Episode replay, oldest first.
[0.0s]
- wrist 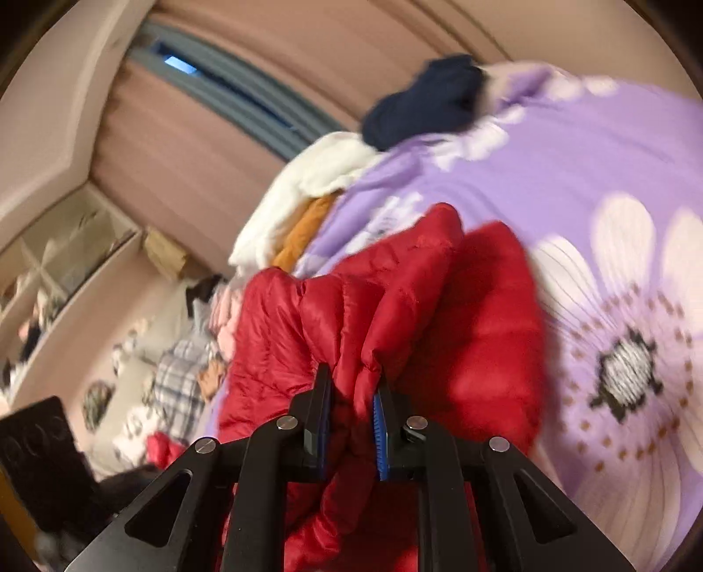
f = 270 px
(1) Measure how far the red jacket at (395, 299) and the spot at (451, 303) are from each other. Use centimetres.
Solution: 5.4
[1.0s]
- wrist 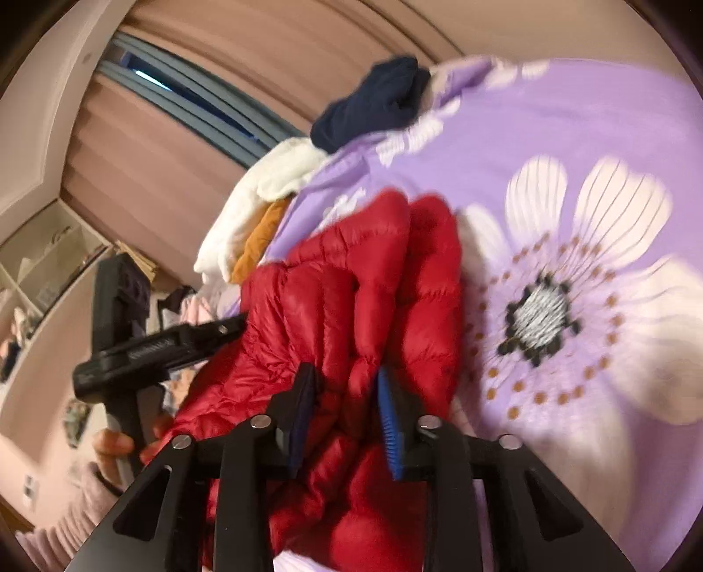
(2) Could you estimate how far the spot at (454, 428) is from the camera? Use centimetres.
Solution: 7.5
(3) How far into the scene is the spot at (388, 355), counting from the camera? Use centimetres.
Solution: 13.5
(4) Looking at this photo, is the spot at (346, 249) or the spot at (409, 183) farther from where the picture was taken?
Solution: spot at (409, 183)
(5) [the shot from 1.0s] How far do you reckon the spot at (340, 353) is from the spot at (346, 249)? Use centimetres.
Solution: 7.9
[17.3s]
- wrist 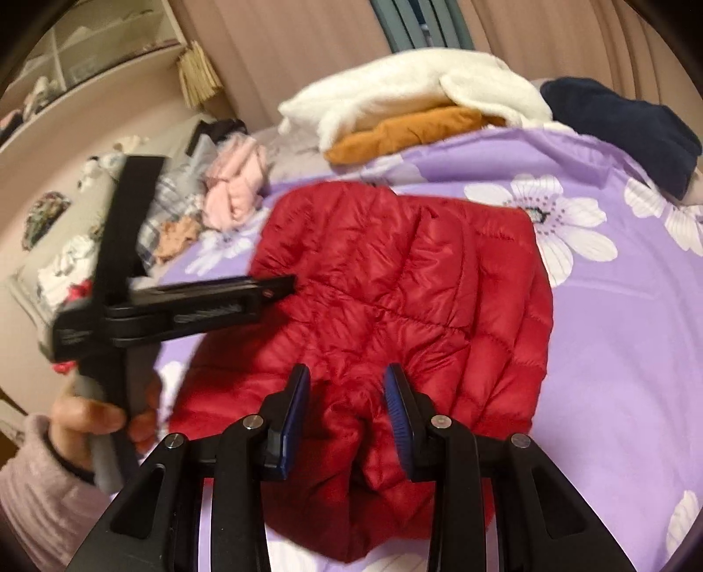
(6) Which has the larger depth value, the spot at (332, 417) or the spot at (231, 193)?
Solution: spot at (231, 193)
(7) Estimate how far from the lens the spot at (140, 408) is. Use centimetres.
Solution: 11.4
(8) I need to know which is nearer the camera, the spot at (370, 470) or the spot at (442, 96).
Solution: spot at (370, 470)
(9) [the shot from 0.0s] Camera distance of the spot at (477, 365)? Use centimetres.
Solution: 12.5
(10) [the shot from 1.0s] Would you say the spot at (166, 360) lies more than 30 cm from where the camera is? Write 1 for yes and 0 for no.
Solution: 0
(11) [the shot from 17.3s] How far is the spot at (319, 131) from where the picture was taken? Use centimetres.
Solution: 46.1
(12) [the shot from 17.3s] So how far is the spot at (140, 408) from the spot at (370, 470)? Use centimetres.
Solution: 13.2
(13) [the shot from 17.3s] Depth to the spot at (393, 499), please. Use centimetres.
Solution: 8.7
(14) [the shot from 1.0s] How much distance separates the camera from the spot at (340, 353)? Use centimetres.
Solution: 12.6
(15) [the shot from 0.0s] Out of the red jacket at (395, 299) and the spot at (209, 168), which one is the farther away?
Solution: spot at (209, 168)
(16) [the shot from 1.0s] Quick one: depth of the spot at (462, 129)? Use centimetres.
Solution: 29.1
